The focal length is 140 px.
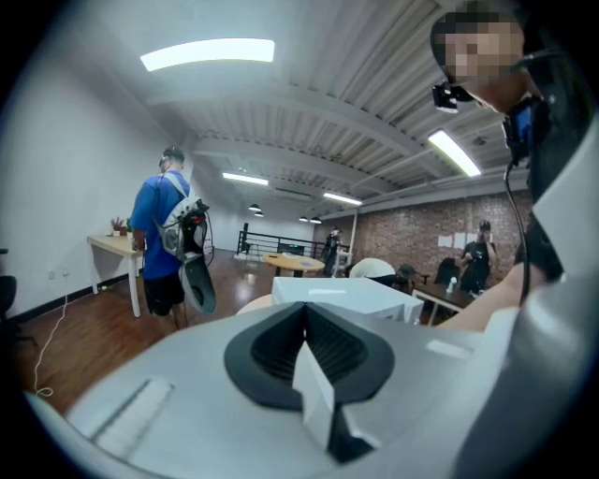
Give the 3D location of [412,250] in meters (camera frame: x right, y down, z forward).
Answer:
(2.628, 0.276, 2.821)

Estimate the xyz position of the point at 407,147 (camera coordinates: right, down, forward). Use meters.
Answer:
(1.568, -1.348, 1.561)

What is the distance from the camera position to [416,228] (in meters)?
2.759

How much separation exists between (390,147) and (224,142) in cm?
303.0

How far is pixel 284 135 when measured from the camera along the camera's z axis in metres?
2.161

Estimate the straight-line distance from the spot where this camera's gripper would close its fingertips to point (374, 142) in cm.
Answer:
273.3

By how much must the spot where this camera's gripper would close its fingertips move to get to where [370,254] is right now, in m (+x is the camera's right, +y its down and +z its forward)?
(2.155, 0.460, 4.026)

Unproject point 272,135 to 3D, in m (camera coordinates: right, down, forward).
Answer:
(-0.511, -1.878, 2.188)

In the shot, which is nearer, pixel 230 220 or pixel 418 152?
pixel 418 152

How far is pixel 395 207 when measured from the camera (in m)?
3.417

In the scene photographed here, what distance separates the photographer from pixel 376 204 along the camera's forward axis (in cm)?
405.0

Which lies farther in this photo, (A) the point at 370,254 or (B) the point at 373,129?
(A) the point at 370,254

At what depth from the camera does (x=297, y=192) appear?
4455 mm

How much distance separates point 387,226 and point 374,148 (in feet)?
7.613

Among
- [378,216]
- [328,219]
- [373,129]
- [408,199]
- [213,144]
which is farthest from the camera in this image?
[328,219]

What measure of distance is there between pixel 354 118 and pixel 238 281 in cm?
328.3

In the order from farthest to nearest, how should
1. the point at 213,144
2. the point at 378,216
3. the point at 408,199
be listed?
the point at 378,216 > the point at 408,199 > the point at 213,144

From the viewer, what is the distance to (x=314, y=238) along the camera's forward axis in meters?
5.144

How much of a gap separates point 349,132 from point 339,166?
1035mm

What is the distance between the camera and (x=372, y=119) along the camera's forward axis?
1.399 m

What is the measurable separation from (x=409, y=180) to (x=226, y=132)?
4.115 m

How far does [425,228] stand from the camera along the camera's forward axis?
2.549 meters

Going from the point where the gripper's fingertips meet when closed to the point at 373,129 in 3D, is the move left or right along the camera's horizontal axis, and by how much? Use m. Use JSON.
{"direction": "right", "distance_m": 0.932}

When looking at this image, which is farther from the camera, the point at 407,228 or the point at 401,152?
the point at 407,228

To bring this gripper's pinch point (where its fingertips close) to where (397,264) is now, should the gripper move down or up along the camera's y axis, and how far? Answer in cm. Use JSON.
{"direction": "down", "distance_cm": 60.5}

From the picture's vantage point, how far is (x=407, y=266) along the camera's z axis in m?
2.814

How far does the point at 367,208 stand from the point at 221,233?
4.940m
